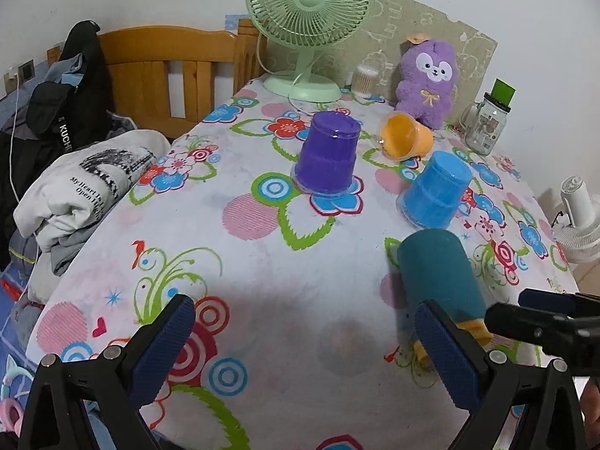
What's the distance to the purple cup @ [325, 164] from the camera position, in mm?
269 mm
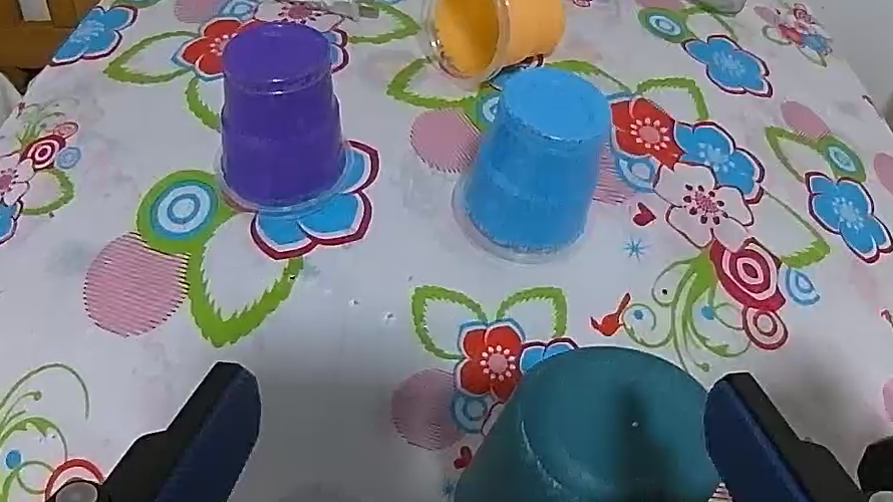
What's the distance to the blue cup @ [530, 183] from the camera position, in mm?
283 mm
